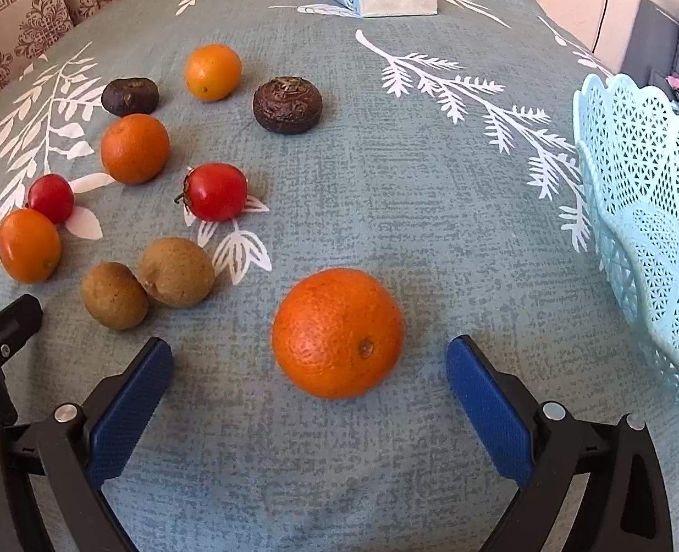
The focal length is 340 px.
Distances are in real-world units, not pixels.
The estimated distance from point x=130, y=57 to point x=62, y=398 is 0.314m.
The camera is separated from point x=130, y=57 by 0.234m.
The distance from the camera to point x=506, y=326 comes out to 0.119m.
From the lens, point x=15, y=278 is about 0.109m away.
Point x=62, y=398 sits 0.095m from the camera.
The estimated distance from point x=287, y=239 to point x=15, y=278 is 0.140m.
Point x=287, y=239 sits 0.137m from the camera.
